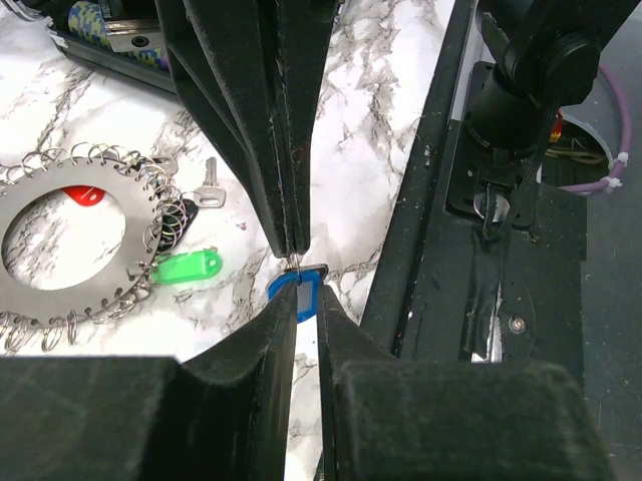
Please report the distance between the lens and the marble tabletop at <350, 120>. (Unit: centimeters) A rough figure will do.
Approximately 37 cm.
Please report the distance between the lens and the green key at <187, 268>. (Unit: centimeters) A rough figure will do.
Approximately 28 cm.
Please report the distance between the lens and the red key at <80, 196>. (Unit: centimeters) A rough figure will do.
Approximately 31 cm.
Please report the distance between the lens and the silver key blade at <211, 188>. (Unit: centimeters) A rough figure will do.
Approximately 32 cm.
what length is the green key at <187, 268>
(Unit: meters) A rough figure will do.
close to 0.05 m
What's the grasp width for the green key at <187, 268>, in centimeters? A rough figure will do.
2 cm
